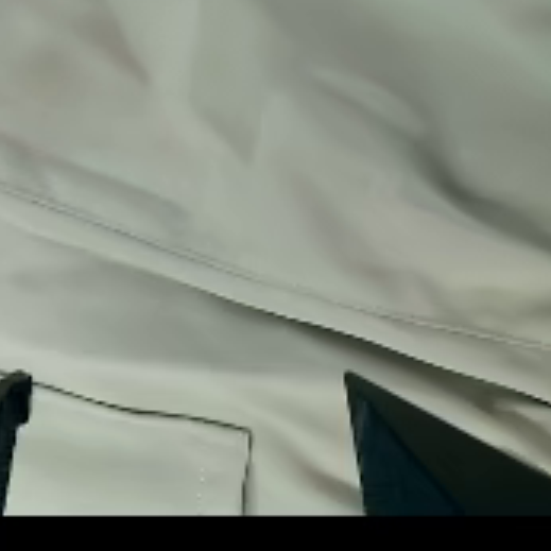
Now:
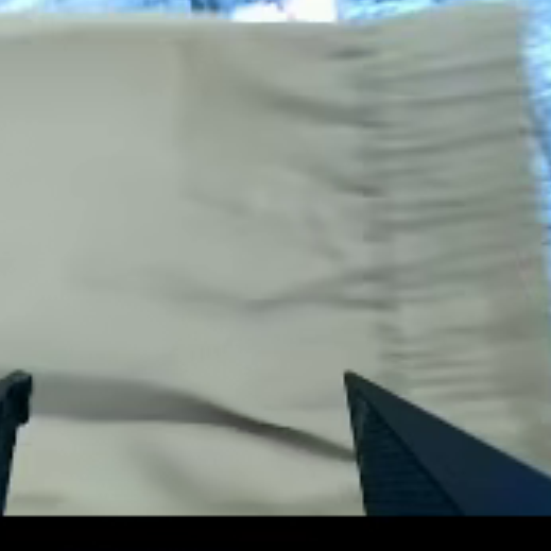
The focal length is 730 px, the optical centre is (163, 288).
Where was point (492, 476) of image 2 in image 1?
on the gripper
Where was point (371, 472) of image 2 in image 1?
on the gripper
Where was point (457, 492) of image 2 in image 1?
on the gripper
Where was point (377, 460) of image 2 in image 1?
on the gripper
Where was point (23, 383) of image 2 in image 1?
on the gripper
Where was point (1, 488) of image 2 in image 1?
on the gripper
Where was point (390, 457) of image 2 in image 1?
on the gripper
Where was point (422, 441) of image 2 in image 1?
on the gripper
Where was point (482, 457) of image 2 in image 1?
on the gripper
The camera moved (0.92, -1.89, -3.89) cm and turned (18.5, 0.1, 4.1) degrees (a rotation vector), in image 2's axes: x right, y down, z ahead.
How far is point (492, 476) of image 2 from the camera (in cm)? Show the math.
Same point in image 1: it moves with the camera, so can't triangulate
Estimated depth ≈ 13.4 cm
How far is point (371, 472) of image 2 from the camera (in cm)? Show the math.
Same point in image 1: it moves with the camera, so can't triangulate
Estimated depth ≈ 17.5 cm
